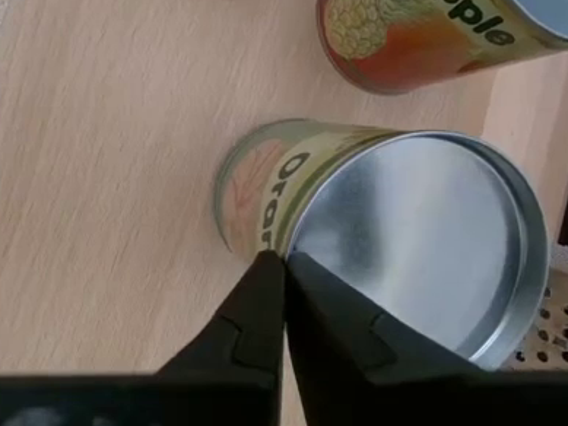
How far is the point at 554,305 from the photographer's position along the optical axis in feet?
0.959

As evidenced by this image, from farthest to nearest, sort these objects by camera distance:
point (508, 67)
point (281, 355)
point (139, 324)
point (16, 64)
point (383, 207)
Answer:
point (508, 67), point (139, 324), point (16, 64), point (383, 207), point (281, 355)

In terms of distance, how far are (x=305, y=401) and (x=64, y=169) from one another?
14.0 centimetres

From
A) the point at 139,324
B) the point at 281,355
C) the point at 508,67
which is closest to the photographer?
the point at 281,355

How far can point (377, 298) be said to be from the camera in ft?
0.431

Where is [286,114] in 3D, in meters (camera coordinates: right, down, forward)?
(0.001, -0.044, 0.209)

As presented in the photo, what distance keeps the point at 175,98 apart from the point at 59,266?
8.3 centimetres

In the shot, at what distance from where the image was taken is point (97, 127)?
0.596 ft

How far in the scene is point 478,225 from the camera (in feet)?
0.449

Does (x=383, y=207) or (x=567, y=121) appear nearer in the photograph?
(x=383, y=207)

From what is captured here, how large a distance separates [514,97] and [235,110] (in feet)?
1.022

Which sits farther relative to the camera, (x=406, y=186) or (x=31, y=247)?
(x=31, y=247)

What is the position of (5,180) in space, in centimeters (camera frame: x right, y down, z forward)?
(-10.8, -1.3, 17.2)

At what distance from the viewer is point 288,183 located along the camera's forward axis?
0.423 feet

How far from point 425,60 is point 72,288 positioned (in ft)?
0.517

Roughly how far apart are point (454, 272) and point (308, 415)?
7.2 cm

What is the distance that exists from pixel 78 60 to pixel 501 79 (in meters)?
0.357

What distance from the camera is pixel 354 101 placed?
219 millimetres

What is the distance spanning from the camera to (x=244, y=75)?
20.1 centimetres

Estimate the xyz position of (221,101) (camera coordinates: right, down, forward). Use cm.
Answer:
(-2.7, -4.8, 19.8)

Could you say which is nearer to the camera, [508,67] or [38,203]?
[38,203]

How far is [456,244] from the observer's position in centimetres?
13.6

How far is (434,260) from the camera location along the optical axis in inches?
5.30
